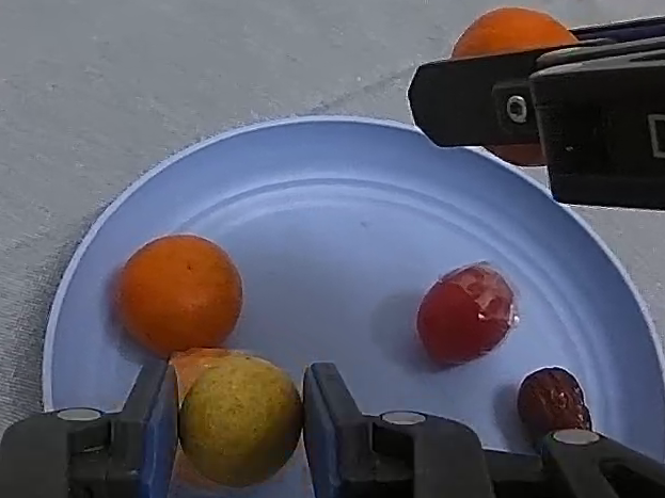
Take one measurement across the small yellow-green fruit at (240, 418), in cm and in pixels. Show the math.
Real size ≈ 2.4 cm
Edge pixels: (227, 486), (253, 356)
Size in the image = √((253 - 227)² + (486 - 356)²) = 133 px
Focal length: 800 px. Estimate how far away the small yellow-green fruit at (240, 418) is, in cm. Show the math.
Depth = focal length · real size / size in the image = 800 · 2.4 / 133 = 14.4 cm
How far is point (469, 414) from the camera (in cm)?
24.3
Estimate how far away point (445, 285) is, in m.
0.246
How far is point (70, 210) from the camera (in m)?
0.283
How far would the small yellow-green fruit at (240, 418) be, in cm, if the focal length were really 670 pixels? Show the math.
Depth = focal length · real size / size in the image = 670 · 2.4 / 133 = 12.1 cm
